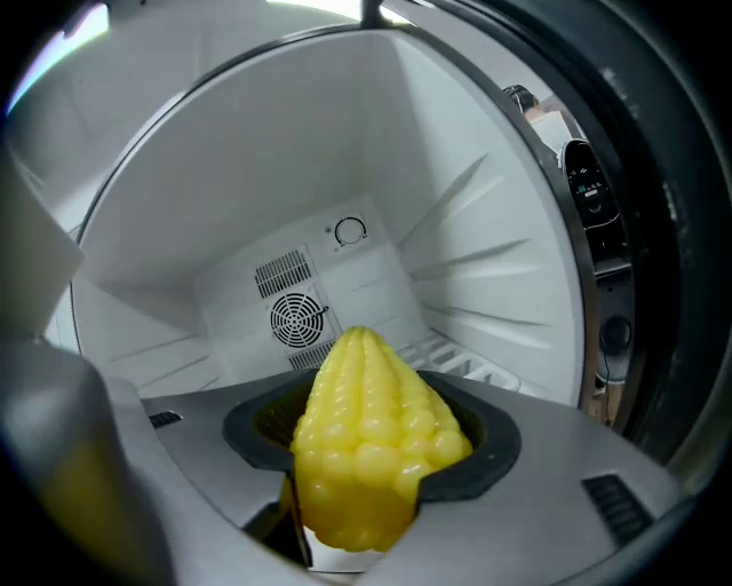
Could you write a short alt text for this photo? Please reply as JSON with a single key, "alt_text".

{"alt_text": "A gripper holds a yellow toy-like ear of corn in front of an open, empty white compartment with vents on its back wall."}

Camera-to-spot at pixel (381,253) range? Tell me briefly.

Estimated at 248 millimeters.

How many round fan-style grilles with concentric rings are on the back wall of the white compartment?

There is one round grille with concentric rings.

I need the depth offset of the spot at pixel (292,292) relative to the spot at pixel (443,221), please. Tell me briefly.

Estimated 133 millimeters.

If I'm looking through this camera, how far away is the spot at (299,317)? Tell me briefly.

242 millimeters.

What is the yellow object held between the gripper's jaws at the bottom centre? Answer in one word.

Corn

